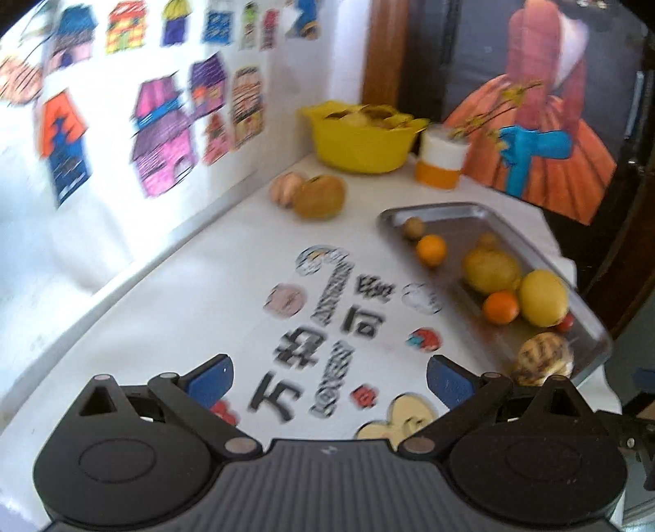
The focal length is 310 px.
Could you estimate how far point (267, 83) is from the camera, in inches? Approximately 13.1 inches.
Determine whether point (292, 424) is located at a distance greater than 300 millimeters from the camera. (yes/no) No.
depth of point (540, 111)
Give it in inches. Approximately 22.2 inches.
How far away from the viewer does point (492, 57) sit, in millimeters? Approximately 522 millimeters.
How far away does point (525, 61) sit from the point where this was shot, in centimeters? Approximately 49.0 centimeters.
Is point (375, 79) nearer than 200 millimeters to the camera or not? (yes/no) No.
